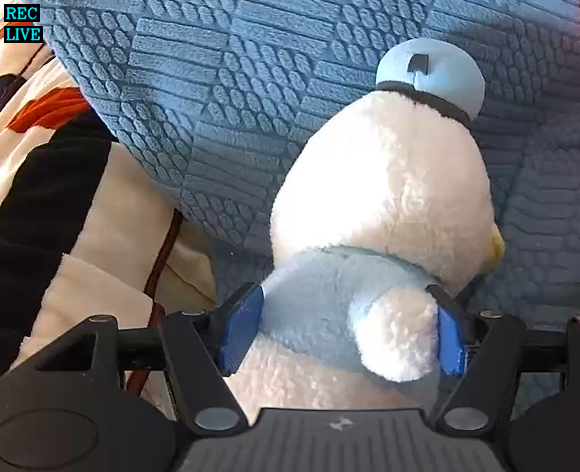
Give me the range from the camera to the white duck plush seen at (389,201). 158mm
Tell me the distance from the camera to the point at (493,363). 76mm
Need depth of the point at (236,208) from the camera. 341mm
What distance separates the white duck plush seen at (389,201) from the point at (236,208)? 200mm
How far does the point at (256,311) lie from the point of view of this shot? 137mm
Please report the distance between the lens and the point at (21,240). 270mm
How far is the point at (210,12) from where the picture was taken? 245mm
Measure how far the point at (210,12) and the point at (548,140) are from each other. 259mm
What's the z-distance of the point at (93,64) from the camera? 258mm
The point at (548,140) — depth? 269mm
